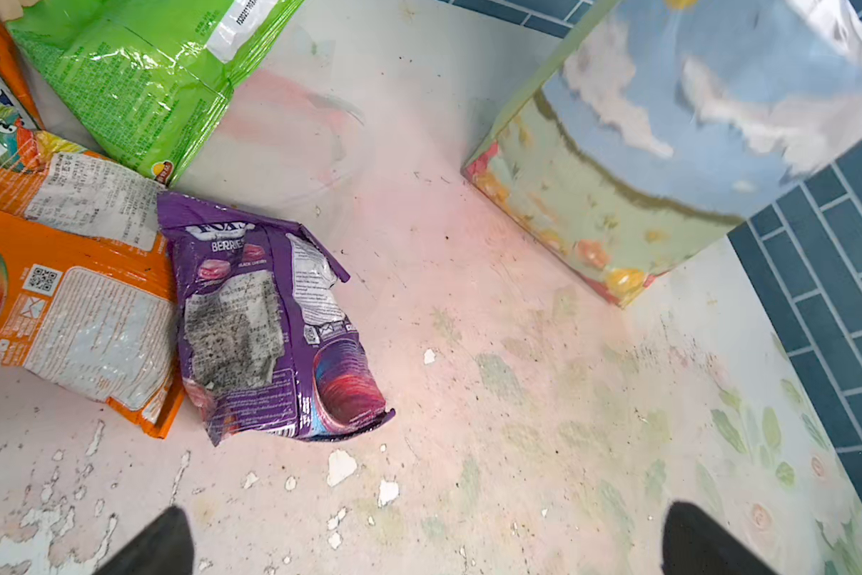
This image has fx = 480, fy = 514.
The arm's lateral step to align the jaws with the purple packet @ (x=270, y=350) is 3 inches left.
Right now, the green packet @ (x=146, y=76) is 11 inches from the gripper tips.
Right now, the fruit packet @ (x=23, y=273) is 9 inches from the gripper tips.
